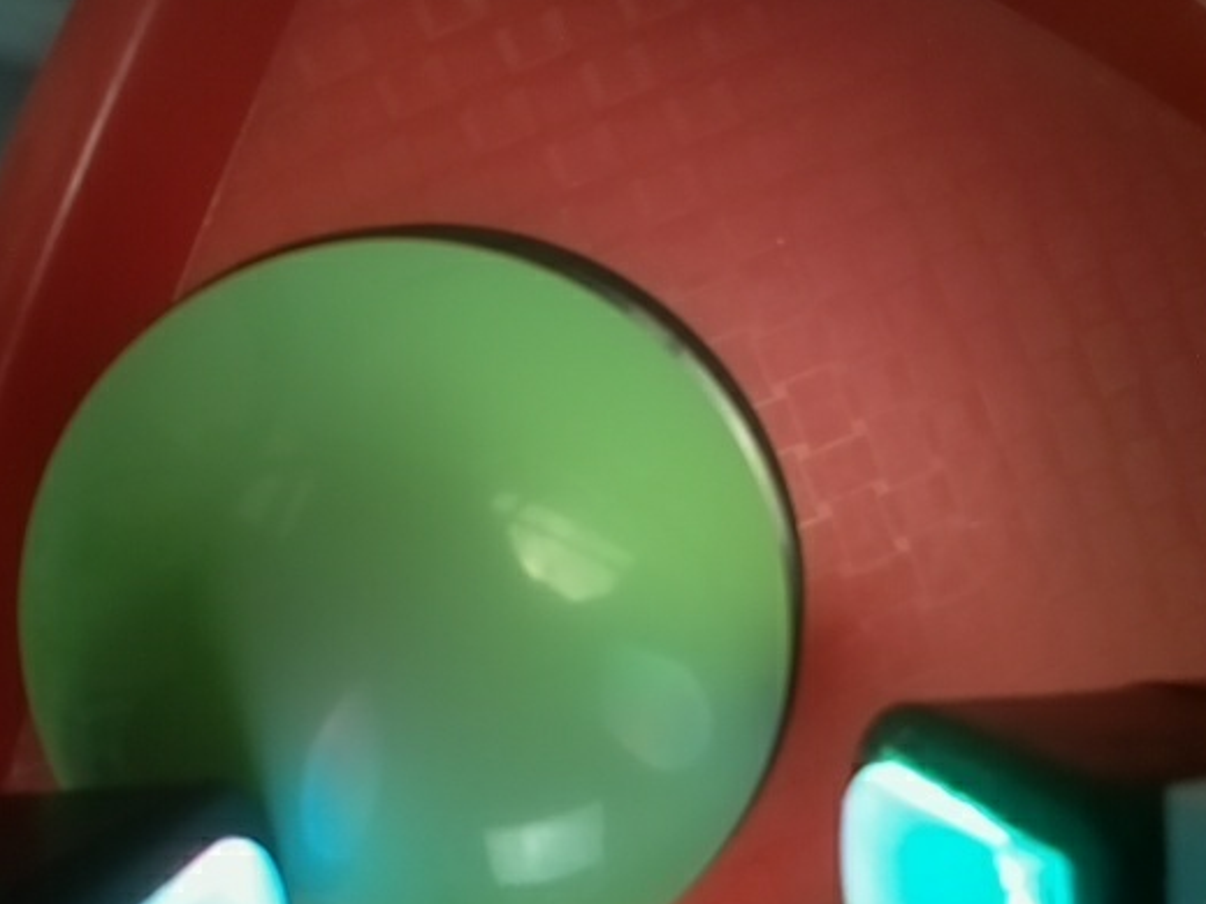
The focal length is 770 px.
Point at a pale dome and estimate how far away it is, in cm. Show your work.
Position in the image: (413, 610)
Endpoints: (127, 352), (721, 849)
Size in pixels = √((721 − 127)² + (849 − 352)²) = 774 px
Actual size ≈ 6.7 cm
Distance from the camera = focal length × actual size ÷ size in pixels = 770 × 6.7 ÷ 774 = 6.7 cm
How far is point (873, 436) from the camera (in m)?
0.10
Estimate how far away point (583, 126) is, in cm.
9.3
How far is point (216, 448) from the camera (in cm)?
6.4
